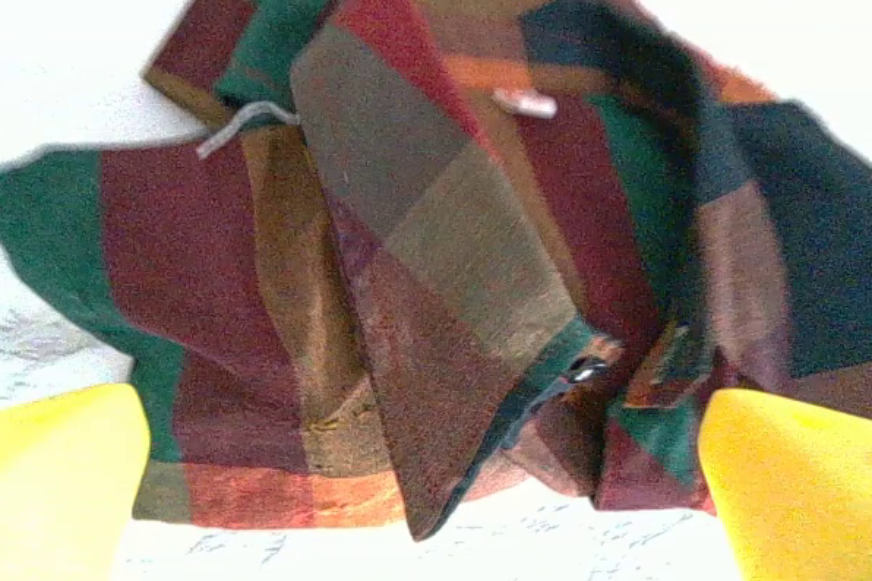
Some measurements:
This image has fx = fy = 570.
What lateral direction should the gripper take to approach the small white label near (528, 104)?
right
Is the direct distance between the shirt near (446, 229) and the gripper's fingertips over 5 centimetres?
yes
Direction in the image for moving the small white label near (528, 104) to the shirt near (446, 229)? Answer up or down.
down
